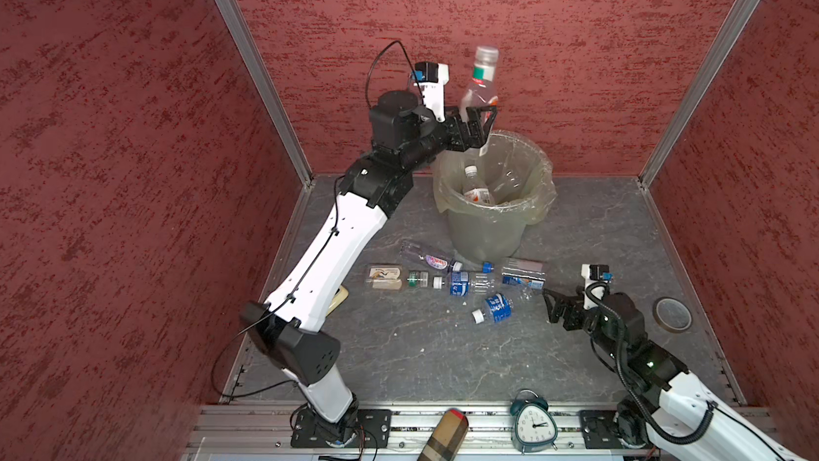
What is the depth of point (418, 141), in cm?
55.6
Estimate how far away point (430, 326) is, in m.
0.91
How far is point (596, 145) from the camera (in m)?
1.16
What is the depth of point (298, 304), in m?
0.44
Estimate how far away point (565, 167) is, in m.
1.24
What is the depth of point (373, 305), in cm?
95.2
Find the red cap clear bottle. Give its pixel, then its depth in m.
(506, 181), 0.972 m
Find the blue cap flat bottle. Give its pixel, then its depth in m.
(531, 273), 0.996 m
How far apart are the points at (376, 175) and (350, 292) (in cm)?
56.2
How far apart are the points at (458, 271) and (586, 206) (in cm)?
49.4
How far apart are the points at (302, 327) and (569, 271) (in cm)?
77.0
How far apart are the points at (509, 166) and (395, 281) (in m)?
0.44
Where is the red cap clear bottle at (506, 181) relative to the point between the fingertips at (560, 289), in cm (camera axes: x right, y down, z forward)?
-10.7, -26.3, 14.4
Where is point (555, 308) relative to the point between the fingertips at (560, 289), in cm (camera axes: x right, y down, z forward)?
-3.7, 1.9, -9.3
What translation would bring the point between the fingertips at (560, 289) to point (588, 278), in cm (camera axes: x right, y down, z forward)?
2.8, -4.3, -10.0
